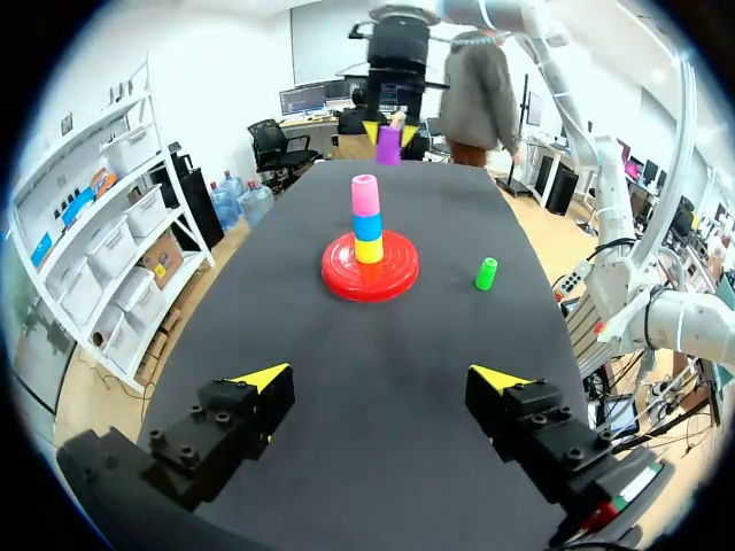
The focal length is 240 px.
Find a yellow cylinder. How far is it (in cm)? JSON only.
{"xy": [369, 251], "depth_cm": 39.6}
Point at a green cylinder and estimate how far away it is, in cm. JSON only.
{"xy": [486, 276], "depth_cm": 37.4}
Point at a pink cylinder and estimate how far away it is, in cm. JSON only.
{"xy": [365, 200], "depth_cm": 33.4}
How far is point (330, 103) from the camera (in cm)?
256.9
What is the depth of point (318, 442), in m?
0.231
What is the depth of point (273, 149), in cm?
204.8
